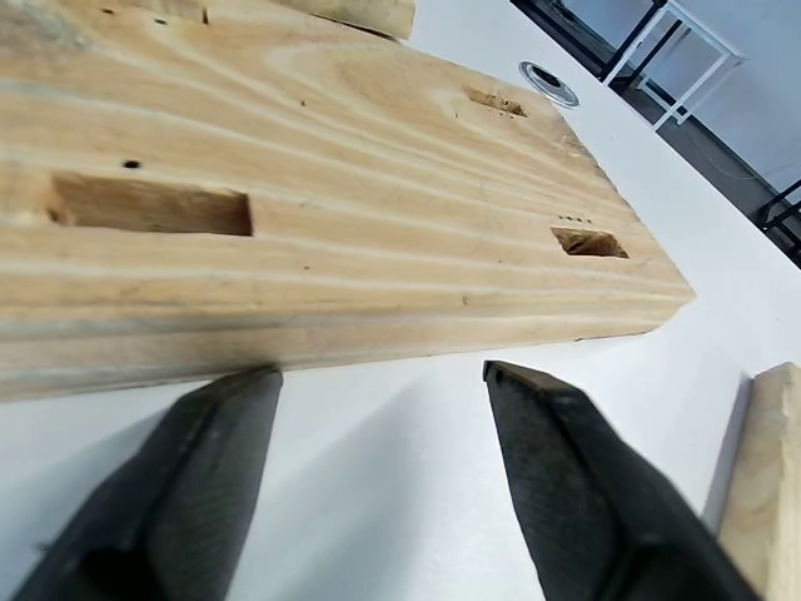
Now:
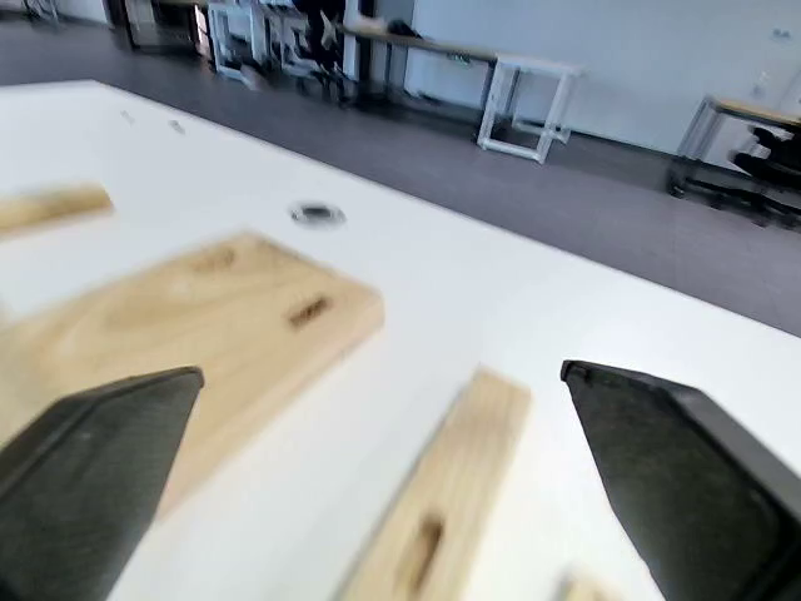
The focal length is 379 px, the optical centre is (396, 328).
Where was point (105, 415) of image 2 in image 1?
on the gripper
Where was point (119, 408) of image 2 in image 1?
on the gripper
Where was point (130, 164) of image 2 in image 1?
out of view
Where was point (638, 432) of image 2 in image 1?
on the gripper
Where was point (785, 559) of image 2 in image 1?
on the gripper
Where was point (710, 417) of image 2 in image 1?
on the gripper
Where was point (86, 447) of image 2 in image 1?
on the gripper
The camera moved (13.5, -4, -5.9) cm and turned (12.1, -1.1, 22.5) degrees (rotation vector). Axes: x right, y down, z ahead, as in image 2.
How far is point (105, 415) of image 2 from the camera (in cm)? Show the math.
Match in image 1: it moves with the camera, so can't triangulate
Estimated depth ≈ 6.5 cm
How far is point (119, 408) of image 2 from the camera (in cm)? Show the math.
Match in image 1: it moves with the camera, so can't triangulate
Estimated depth ≈ 6.8 cm
